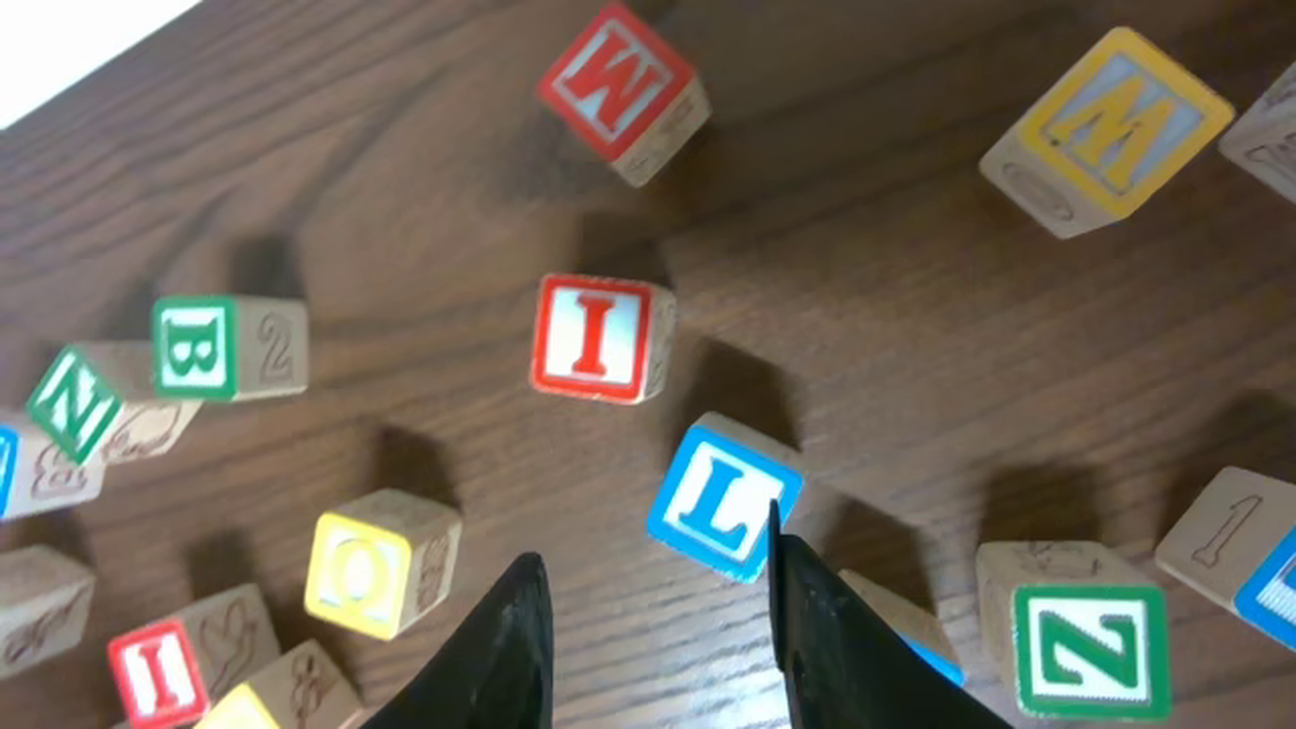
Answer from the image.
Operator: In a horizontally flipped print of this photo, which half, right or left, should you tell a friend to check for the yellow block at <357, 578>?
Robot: Right
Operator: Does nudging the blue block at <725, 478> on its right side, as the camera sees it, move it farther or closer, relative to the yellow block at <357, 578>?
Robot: Closer
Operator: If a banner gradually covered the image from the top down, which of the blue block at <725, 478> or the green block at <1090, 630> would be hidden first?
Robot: The blue block
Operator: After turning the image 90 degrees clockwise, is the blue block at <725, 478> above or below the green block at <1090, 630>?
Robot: Above
